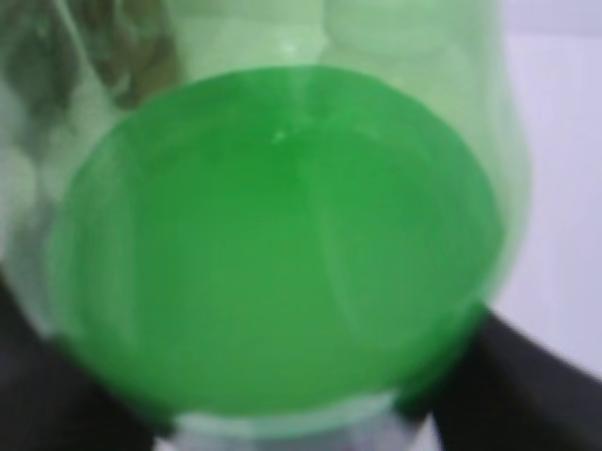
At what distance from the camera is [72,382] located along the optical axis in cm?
7.0

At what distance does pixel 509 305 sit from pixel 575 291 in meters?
0.03

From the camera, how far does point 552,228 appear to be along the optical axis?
0.729ft

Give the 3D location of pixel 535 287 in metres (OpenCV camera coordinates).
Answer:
(0.102, 0.035, 0.204)

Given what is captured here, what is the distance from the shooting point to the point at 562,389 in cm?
6.7

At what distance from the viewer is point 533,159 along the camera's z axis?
25.0cm

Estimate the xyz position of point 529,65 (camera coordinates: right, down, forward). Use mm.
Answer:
(145, -92, 299)

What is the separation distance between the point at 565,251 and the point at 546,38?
173 mm

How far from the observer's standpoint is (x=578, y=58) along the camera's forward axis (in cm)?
29.9

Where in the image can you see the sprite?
(283, 236)

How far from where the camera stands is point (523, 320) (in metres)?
0.20

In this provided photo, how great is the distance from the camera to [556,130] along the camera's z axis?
0.26 m

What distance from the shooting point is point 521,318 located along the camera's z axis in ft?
0.64
